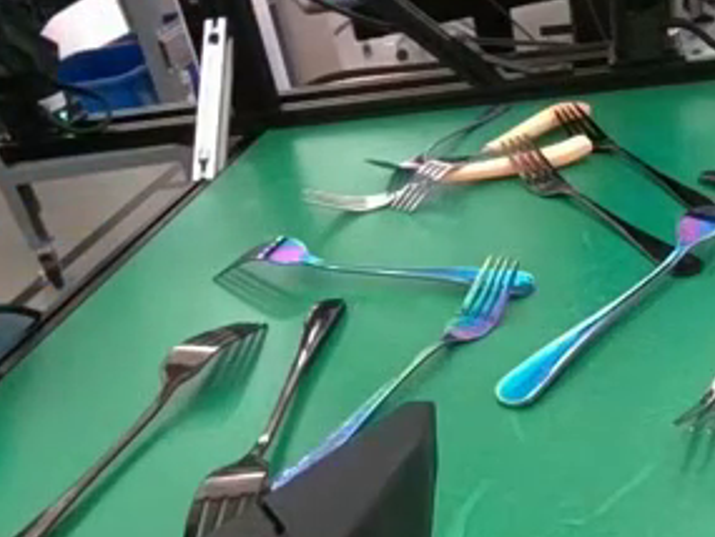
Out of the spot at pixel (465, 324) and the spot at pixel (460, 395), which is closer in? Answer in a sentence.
In the depth comparison of the spot at pixel (465, 324) and the spot at pixel (460, 395), the closer one is the spot at pixel (460, 395).

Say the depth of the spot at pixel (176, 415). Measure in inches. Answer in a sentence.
The spot at pixel (176, 415) sits 15.2 in from the camera.

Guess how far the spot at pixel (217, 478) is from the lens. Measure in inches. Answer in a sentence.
The camera sees the spot at pixel (217, 478) at a depth of 12.9 in.

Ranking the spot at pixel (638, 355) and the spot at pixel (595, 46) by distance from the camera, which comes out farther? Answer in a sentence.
Out of the spot at pixel (638, 355) and the spot at pixel (595, 46), the one further from the camera is the spot at pixel (595, 46).

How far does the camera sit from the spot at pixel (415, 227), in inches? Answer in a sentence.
The depth at the spot at pixel (415, 227) is 20.5 in.

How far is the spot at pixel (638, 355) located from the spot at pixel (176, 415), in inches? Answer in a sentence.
The distance separating the spot at pixel (638, 355) and the spot at pixel (176, 415) is roughly 8.2 in.

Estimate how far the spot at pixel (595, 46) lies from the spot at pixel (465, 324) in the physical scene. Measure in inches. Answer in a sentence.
The spot at pixel (465, 324) and the spot at pixel (595, 46) sit about 18.3 in from each other.

